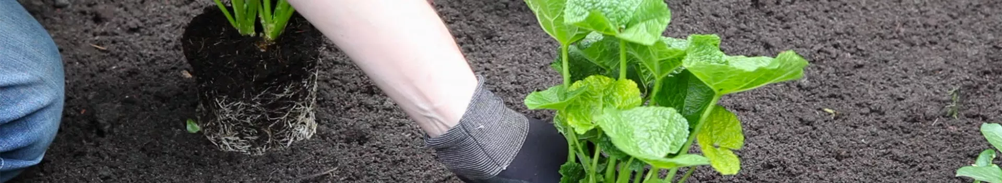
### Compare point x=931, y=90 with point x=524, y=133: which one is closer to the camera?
Looks like point x=524, y=133.

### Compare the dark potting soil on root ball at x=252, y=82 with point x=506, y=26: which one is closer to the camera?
Looks like the dark potting soil on root ball at x=252, y=82.

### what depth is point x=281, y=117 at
Maybe 97.4 cm.

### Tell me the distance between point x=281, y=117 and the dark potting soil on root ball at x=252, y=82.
Close to 7.1 cm.

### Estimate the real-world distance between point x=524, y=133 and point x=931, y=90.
Around 47.4 cm.

